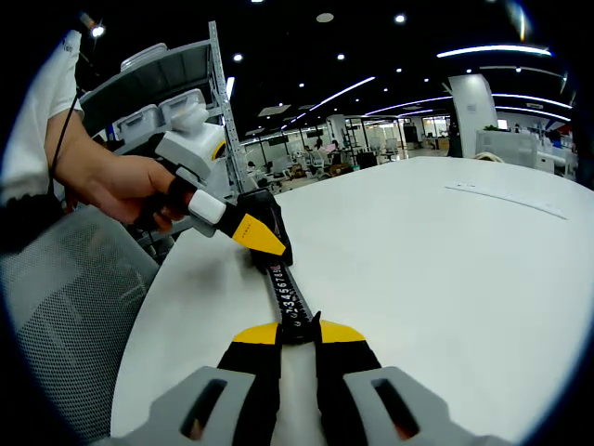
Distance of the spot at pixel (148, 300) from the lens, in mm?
Roughly 200 millimetres from the viewpoint.
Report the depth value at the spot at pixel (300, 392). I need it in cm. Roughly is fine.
About 8 centimetres from the camera.
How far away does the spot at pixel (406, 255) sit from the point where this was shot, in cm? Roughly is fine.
About 17 centimetres from the camera.
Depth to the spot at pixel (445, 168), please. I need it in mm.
Maybe 496 millimetres.
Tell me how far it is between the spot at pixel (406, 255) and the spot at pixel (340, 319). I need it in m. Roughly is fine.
The distance is about 0.10 metres.
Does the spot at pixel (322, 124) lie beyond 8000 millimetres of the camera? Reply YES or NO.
NO
